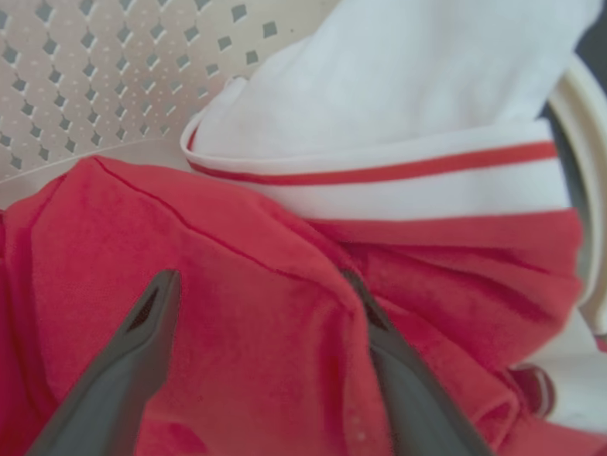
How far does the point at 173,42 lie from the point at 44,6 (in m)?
0.04

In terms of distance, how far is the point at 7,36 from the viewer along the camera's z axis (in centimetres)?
10.1

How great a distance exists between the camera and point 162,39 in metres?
0.13

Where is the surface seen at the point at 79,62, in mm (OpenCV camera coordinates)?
(-79, -59, 127)

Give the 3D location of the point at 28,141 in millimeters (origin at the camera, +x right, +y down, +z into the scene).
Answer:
(-119, -38, 154)

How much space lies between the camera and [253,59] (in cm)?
13.8

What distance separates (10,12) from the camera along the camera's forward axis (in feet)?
0.31

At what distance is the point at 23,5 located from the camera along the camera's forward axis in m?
0.10

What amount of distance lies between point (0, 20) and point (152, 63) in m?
0.05

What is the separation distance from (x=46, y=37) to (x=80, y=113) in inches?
1.92

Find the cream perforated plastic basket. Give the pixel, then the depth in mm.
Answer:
(1, 75), 113 mm

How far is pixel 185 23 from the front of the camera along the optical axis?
0.400 ft

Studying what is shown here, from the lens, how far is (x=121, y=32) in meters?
0.12

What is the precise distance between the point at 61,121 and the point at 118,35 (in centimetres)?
5.7

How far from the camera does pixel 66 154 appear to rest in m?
0.18
